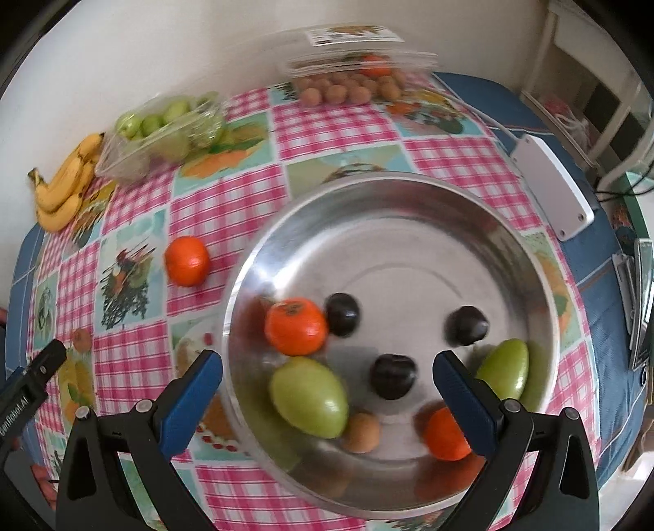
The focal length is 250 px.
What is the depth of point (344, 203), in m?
0.173
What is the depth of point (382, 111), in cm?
23.8
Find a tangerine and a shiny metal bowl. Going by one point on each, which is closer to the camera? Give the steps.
Tangerine: at (296, 325), depth: about 13.9 cm
Shiny metal bowl: at (414, 246), depth: about 18.0 cm
Comparison: 13.9 < 18.0
Answer: tangerine
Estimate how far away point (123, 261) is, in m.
0.203
